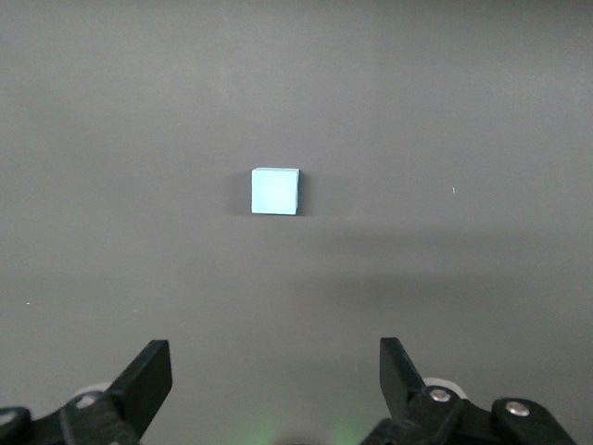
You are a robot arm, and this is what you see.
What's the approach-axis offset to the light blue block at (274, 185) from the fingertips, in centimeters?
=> 32.5 centimeters
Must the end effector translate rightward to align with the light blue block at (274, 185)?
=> no
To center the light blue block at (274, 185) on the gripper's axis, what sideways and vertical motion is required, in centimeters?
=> left: 2.3 centimeters, up: 8.8 centimeters
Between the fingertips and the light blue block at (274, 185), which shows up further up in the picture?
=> the light blue block at (274, 185)
